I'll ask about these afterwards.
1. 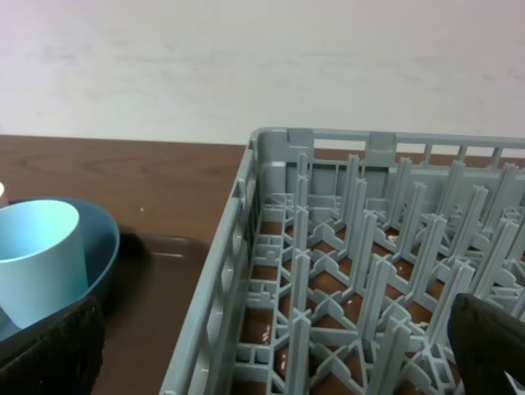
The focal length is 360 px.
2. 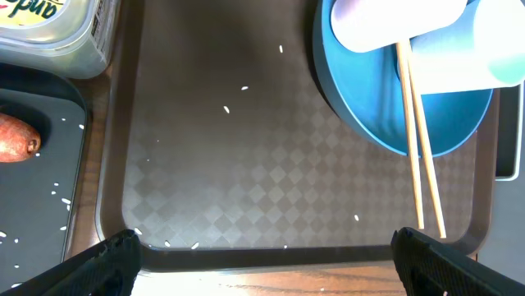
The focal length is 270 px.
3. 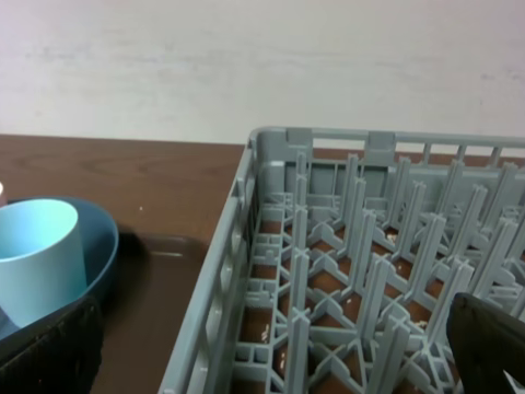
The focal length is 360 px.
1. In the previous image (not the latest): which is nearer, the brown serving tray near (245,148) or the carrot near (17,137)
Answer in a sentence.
Of the brown serving tray near (245,148) and the carrot near (17,137), the one in front from the camera's view is the carrot.
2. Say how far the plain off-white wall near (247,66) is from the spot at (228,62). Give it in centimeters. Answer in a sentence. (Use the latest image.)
The spot at (228,62) lies at a distance from the plain off-white wall near (247,66) of about 3.1 cm.
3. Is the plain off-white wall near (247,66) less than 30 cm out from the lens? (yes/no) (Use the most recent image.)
No.
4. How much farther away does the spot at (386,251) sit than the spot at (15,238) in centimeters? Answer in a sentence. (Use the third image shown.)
The spot at (386,251) is farther from the camera than the spot at (15,238) by 8.2 cm.
